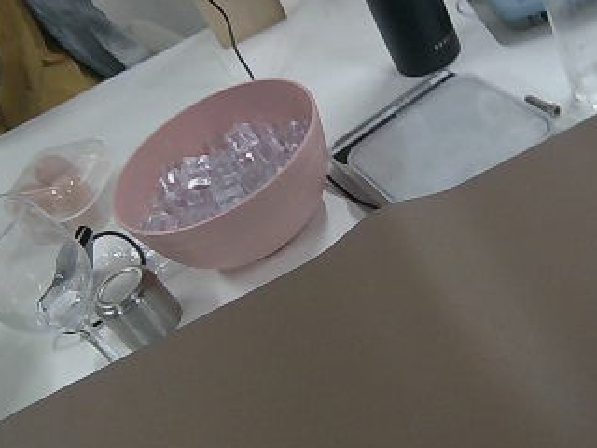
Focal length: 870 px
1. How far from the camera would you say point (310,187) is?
0.670 m, roughly.
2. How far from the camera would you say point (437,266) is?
0.492 m, roughly.
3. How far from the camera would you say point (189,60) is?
1.044 m, roughly.
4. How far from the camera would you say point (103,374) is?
0.566 m, roughly.
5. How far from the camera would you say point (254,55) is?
0.988 m, roughly.
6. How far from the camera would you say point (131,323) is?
0.669 m, roughly.
